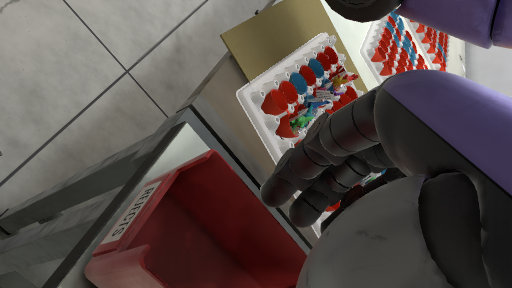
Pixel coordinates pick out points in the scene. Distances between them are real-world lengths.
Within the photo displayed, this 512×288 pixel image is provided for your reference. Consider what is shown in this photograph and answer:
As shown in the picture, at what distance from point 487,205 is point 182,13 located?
1615 millimetres

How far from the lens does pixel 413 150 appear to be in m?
0.153

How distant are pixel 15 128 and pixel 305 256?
0.937 meters

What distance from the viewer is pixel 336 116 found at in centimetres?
25.4

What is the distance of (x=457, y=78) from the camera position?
16.7cm

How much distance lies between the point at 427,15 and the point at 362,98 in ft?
0.924

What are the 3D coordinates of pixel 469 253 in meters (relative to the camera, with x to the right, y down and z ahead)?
(0.058, 0.030, 0.111)

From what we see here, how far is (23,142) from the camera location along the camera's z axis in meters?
1.016

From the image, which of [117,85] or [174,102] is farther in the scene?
[174,102]

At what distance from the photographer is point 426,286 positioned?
0.116 m

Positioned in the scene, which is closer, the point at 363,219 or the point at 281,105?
the point at 363,219

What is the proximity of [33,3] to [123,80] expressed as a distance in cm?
31.6

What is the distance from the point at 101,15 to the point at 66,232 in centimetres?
101.0

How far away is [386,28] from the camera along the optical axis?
0.899 meters

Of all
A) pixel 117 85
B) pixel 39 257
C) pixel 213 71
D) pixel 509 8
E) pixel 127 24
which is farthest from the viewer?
pixel 127 24

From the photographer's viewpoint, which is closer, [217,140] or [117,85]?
[217,140]

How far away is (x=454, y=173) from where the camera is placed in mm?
131

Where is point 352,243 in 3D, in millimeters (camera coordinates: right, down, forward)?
(30, 31, 129)

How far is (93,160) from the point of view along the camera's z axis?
1140 millimetres

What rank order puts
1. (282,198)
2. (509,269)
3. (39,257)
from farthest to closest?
(39,257) > (282,198) > (509,269)

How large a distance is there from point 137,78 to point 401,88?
125.7cm

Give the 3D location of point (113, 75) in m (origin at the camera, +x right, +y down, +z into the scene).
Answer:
(-0.441, -0.212, 1.273)

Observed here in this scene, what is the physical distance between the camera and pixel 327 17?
734 millimetres
